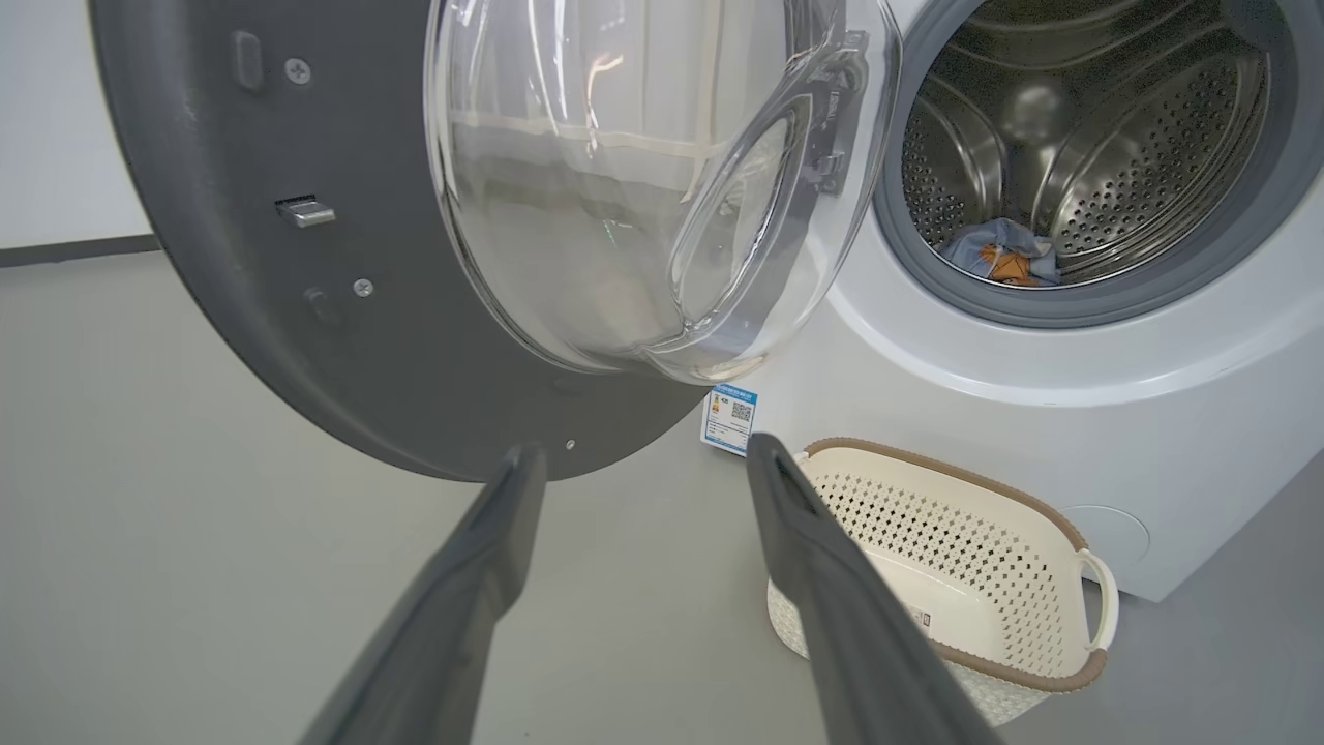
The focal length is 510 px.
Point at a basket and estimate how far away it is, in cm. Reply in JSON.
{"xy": [931, 477], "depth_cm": 54.4}
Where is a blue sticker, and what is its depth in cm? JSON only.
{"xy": [729, 417], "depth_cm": 67.7}
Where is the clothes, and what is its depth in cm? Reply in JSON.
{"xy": [998, 259], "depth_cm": 58.2}
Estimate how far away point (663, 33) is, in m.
0.22
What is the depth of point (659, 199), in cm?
23.7
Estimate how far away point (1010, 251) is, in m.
0.58
